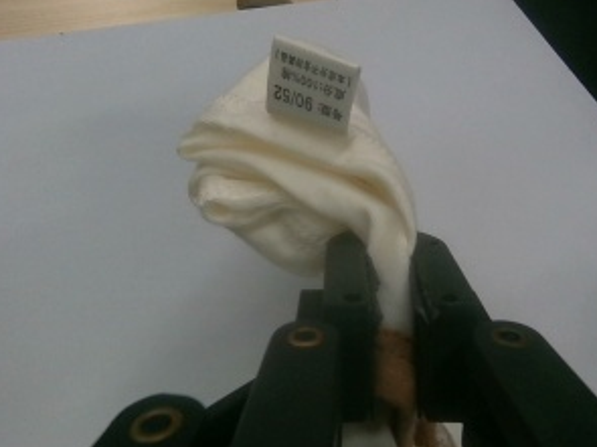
If the fingers spread to 0.036 meters, is the small white size label narrow enough for them? (Y/N) -> Y
For the garment located at (316, 197) to reach the location of the small white size label located at (314, 83), what distances along the camera's left/right, up/down and forward/back are needed? (Unit: meters) Use signs: + is left and down and forward. -> 0.001, -0.025, 0.002
